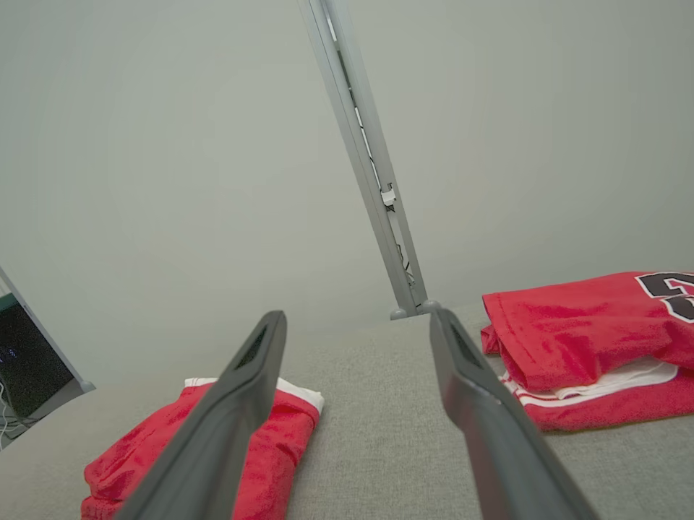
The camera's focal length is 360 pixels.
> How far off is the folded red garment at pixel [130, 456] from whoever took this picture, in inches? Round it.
11
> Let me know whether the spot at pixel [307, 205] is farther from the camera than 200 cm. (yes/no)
no
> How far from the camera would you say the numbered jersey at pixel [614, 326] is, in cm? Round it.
25
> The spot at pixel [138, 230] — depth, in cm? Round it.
81
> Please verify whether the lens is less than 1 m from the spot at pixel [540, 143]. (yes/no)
yes
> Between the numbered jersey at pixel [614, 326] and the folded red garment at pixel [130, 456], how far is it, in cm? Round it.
38
